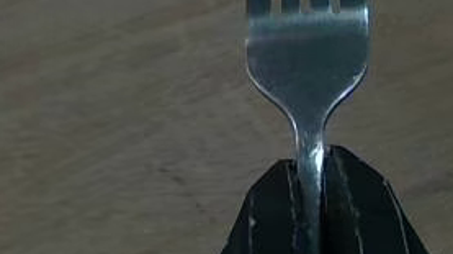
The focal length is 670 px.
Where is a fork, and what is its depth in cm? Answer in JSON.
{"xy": [304, 51], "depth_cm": 12.2}
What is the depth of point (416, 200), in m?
0.270
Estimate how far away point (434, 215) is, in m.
0.264
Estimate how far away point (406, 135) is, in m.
0.299
